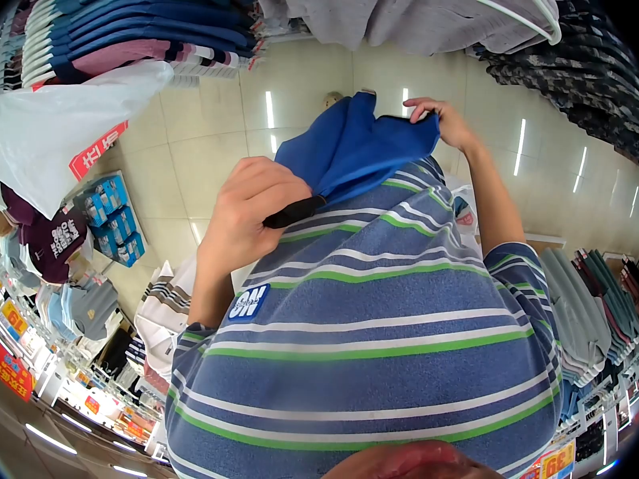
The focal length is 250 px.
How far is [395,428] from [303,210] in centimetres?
20.0

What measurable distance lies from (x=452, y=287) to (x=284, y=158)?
9.38 inches

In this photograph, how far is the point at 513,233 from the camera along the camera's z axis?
295mm

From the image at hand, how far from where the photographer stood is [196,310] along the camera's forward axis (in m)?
0.308

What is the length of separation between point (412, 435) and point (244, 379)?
0.134 m

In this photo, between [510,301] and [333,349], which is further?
[510,301]

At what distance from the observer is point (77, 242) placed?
1.083 m

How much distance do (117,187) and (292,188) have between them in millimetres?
2185

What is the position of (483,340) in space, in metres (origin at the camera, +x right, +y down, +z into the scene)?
(0.129, 0.077, 0.148)

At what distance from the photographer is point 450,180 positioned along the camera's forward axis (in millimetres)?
1147

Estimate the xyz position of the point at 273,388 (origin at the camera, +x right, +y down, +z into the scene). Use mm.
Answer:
(-34, 113, 158)

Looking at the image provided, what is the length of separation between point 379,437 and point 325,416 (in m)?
0.041

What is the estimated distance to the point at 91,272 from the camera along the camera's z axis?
1283 millimetres

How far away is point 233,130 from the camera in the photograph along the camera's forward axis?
129.8 cm

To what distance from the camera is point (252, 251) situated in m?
0.237

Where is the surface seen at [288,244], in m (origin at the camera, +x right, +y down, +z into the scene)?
(-0.035, 0.006, 0.280)

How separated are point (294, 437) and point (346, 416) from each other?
40 millimetres

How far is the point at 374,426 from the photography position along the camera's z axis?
127 millimetres

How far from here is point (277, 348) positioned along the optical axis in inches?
7.04
